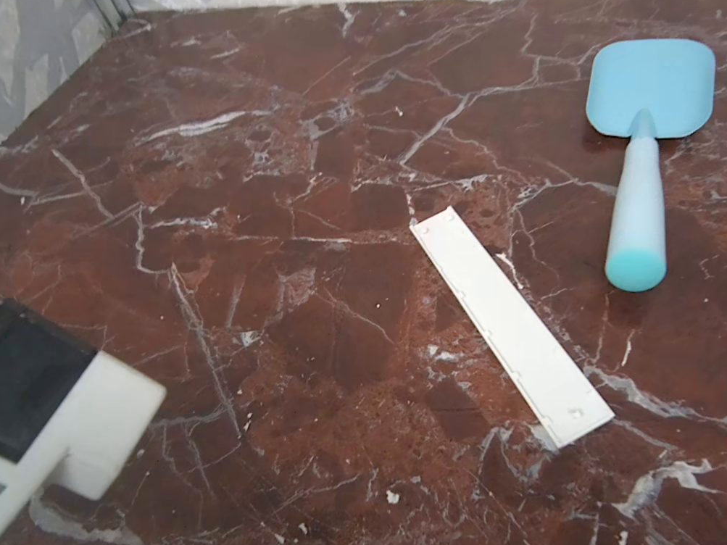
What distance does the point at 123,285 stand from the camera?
13.40 inches

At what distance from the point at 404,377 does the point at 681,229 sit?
0.169 m

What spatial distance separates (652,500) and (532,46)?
1.072 ft

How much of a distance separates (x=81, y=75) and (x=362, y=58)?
1.050 feet

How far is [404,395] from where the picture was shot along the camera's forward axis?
9.47 inches

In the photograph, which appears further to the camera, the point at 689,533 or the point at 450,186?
the point at 450,186

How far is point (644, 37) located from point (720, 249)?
194 mm

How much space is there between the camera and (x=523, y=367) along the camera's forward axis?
23.1 centimetres

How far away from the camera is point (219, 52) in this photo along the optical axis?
51.4 cm

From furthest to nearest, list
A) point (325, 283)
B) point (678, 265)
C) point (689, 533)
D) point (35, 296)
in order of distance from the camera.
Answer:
1. point (35, 296)
2. point (325, 283)
3. point (678, 265)
4. point (689, 533)

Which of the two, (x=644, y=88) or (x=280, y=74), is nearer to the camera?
(x=644, y=88)

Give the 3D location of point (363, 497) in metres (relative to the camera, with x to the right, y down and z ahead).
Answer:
(0.000, 0.096, 0.214)

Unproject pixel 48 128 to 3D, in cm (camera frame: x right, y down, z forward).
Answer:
(-30.3, -12.7, 50.2)

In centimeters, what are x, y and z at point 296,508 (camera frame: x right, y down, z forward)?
(-3.0, 10.2, 21.8)

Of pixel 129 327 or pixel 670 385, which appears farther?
pixel 129 327

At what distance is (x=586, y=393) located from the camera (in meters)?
0.215

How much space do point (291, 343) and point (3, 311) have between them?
16.3 centimetres

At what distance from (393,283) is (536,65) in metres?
0.211

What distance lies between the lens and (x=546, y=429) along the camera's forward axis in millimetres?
210

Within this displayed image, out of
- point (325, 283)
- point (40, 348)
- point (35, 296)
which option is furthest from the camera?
point (35, 296)

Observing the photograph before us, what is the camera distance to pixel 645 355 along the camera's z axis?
223 millimetres

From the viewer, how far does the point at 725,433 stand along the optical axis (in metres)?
0.194

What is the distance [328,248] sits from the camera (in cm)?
31.5
